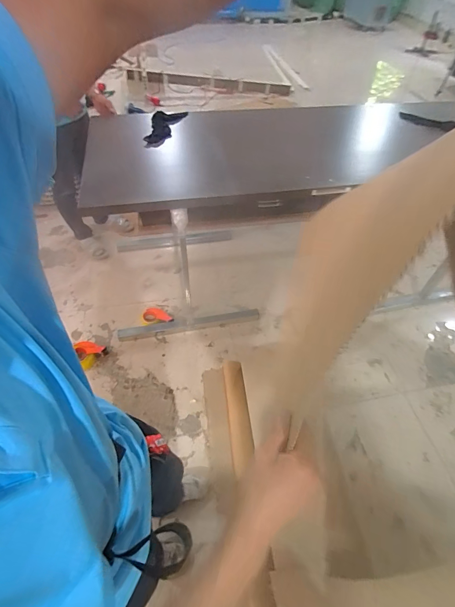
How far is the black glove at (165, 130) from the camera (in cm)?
153.8
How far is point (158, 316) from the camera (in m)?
1.792
